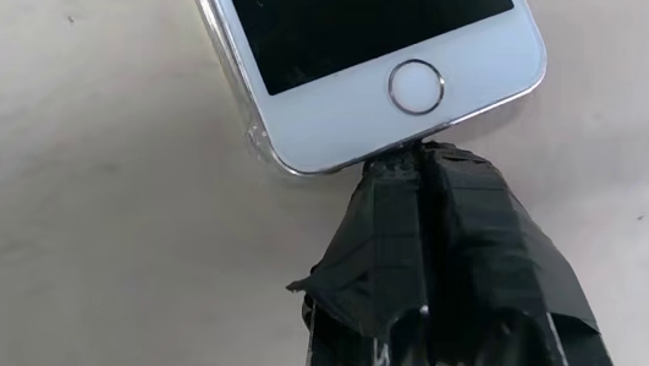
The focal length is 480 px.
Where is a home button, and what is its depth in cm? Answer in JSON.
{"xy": [417, 86], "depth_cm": 9.3}
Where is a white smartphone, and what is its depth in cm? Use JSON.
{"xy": [366, 9], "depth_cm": 9.3}
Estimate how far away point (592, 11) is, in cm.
11.8
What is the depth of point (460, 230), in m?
0.07
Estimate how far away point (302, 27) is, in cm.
9.0
